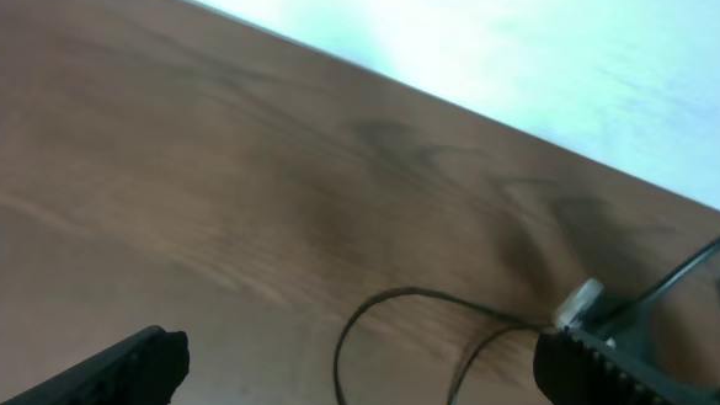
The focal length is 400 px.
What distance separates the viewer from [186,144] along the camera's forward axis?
0.49 meters

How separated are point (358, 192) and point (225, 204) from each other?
0.16 m

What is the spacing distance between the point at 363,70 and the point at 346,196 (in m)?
0.20

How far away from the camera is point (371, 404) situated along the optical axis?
414 mm

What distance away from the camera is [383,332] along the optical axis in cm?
44.5

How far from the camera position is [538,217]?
1.792ft

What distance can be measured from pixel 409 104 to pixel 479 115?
110 mm

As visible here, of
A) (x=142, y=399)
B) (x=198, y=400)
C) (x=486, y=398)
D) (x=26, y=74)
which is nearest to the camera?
(x=142, y=399)

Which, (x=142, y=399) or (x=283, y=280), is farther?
(x=283, y=280)

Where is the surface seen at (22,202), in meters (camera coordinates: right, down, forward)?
(-0.361, 0.000, 0.427)

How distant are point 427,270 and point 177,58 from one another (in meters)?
0.43

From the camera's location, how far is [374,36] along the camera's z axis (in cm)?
53.3

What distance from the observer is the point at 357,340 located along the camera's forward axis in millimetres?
437

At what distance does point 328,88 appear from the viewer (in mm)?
563

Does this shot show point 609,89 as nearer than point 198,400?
No

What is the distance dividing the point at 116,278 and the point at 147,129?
18.3cm

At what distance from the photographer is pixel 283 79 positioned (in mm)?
554

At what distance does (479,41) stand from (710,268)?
1.559 ft

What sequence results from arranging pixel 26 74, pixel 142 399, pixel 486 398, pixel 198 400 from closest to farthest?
pixel 142 399, pixel 198 400, pixel 486 398, pixel 26 74

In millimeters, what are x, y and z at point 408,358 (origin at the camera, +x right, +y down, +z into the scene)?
(53, 174, 440)

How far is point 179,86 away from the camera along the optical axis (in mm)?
518

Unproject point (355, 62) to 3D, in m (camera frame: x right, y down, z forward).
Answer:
(-0.007, -0.203, 0.583)

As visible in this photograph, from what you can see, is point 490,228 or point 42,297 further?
point 490,228
